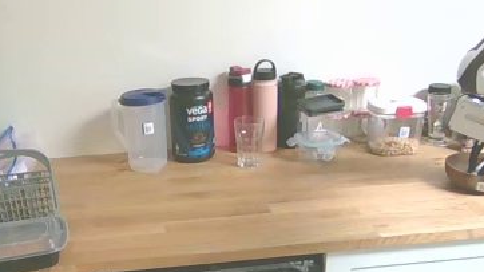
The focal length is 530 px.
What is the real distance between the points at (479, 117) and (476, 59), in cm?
24.9
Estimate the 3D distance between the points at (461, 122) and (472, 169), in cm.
12.0
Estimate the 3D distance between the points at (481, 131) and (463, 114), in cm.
5.9
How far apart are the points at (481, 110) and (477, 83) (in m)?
0.165
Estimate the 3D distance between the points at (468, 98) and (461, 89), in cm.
16.2
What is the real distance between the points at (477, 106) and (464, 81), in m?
0.175
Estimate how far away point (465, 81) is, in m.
1.114
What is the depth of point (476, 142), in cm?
128.0
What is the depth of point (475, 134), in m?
1.270
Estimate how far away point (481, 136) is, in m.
1.260
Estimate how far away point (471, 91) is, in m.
1.133
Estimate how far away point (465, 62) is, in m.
1.108
